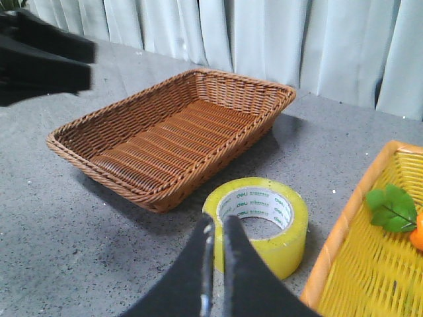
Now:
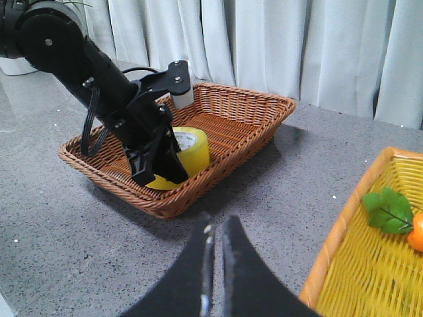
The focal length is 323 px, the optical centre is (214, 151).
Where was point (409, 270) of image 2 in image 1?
[411, 270]
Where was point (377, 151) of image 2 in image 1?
[379, 143]
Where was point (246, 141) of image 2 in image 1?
[244, 132]
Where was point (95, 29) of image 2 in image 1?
[87, 8]
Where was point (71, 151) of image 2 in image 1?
[59, 140]
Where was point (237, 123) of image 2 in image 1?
[234, 111]
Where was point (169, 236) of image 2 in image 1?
[162, 231]
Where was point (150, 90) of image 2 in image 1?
moved
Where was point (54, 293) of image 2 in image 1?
[41, 290]
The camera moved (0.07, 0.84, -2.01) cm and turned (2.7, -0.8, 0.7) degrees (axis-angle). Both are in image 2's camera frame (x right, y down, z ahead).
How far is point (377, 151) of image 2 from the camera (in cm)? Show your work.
Match in image 1: (379, 143)
Lens distortion: small
Corrected for the turn = (379, 143) rotated by (-2.7, 0.8, -0.7) degrees = (385, 156)
Disparity in x = 385 - 377 = 8 px, too small to triangulate
Estimated depth ~ 52.9 cm
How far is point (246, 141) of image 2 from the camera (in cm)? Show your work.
Match in image 1: (244, 132)
Lens distortion: small
Corrected for the turn = (244, 132) rotated by (-2.7, 0.8, -0.7) degrees = (248, 147)
Disparity in y = 147 - 141 = 6 px, too small to triangulate
Estimated depth ~ 46.2 cm
